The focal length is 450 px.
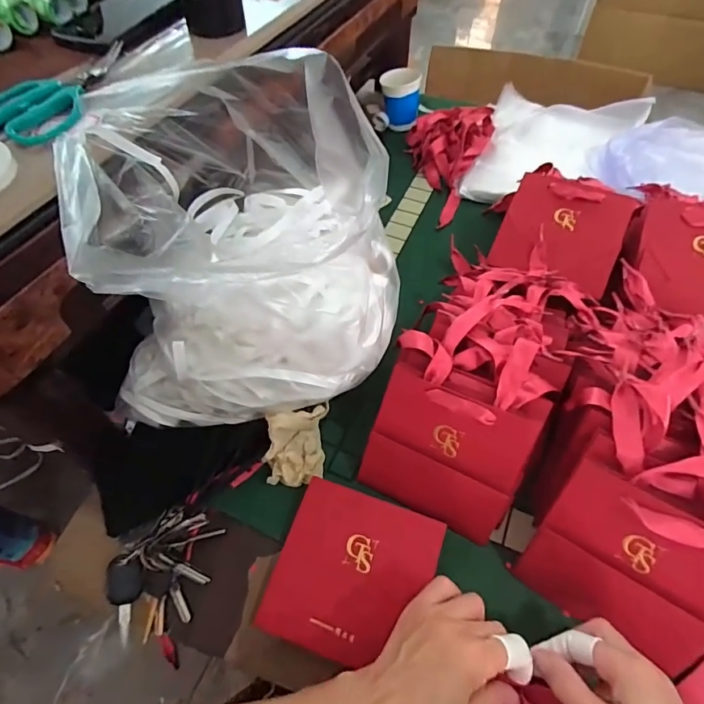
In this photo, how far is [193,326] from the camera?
0.39 m

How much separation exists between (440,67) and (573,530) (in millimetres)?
1234

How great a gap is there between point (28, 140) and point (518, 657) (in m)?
0.55

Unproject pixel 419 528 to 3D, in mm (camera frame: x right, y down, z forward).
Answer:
(64, 168, 432)

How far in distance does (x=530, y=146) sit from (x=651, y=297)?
34.1 cm

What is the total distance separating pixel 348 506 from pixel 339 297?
0.666 feet

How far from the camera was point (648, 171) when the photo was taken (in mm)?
722

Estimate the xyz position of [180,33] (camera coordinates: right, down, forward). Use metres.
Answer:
(-0.187, -0.347, 0.496)

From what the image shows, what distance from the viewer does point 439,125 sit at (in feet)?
2.50

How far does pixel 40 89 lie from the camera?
1.313 feet

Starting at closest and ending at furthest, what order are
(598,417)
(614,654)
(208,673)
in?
(614,654), (598,417), (208,673)

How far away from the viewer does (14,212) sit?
1.203 feet

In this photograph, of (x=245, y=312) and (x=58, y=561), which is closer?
(x=245, y=312)

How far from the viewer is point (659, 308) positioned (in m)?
0.52

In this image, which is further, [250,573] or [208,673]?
[208,673]

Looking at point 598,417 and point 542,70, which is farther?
point 542,70

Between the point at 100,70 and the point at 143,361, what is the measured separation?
0.922ft

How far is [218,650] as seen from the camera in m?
0.41

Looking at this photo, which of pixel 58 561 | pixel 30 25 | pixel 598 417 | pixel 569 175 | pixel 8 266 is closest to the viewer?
pixel 8 266

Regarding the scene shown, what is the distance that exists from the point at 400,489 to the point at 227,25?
1.718ft

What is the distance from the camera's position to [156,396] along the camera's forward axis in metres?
0.46

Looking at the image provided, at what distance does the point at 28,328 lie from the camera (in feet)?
1.23

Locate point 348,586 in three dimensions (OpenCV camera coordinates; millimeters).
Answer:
(-3, 214, 414)
